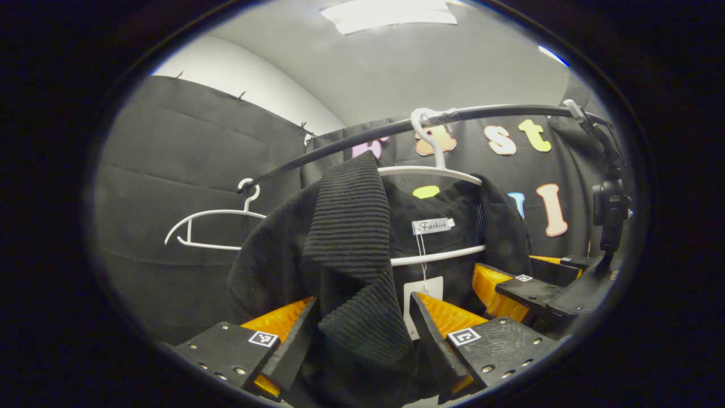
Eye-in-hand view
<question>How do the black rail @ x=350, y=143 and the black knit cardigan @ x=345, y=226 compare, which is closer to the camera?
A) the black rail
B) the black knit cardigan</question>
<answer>B) the black knit cardigan</answer>
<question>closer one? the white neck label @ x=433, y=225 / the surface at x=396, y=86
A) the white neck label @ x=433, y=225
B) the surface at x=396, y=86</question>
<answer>A) the white neck label @ x=433, y=225</answer>
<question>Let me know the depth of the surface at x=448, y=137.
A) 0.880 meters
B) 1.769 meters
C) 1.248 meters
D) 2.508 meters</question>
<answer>A) 0.880 meters</answer>
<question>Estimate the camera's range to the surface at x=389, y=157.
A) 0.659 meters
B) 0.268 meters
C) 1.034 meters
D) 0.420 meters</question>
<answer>C) 1.034 meters</answer>
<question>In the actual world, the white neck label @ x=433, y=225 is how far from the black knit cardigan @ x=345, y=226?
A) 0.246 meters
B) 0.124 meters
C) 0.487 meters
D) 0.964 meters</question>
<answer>B) 0.124 meters</answer>
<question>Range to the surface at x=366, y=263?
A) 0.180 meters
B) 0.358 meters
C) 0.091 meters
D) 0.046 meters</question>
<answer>C) 0.091 meters</answer>
